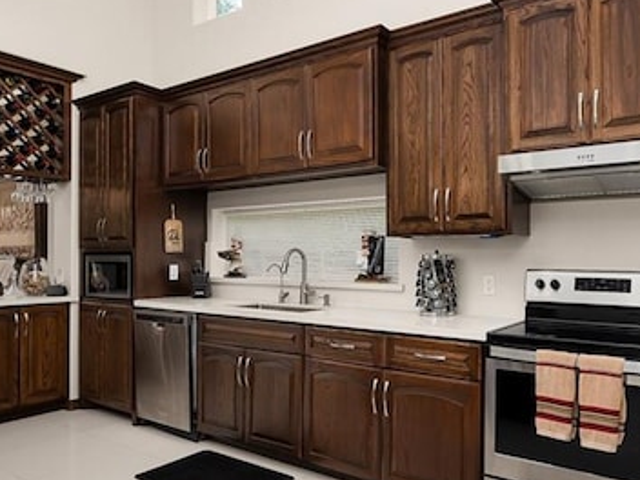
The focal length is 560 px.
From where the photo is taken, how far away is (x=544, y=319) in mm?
2676

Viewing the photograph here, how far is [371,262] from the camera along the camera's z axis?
371 centimetres

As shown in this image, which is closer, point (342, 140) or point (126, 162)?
point (342, 140)

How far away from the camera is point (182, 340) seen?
3.88 m

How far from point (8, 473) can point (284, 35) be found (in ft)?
11.2

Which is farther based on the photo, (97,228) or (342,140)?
(97,228)

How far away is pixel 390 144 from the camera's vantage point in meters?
3.23

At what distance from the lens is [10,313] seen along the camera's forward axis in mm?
4306

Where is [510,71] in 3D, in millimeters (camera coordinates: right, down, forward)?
(929, -816, 2649)

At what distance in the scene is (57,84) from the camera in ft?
15.6

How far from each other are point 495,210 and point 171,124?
275cm

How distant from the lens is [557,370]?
2.11 metres

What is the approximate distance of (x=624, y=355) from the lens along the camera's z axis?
79.4 inches

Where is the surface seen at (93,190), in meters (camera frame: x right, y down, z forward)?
(-1.78, -0.39, 4.65)

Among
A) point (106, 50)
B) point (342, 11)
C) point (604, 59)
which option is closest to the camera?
point (604, 59)

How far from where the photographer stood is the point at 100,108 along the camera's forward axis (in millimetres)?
4635

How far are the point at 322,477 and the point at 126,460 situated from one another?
1250mm

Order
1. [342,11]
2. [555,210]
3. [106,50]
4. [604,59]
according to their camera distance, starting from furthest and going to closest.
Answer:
[106,50], [342,11], [555,210], [604,59]

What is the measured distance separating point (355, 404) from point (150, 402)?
1.86m

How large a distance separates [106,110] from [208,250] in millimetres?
1332

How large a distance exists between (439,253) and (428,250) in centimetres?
11

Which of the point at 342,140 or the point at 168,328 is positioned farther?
the point at 168,328

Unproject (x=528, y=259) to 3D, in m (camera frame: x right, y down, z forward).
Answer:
(1.16, 0.11, 2.97)
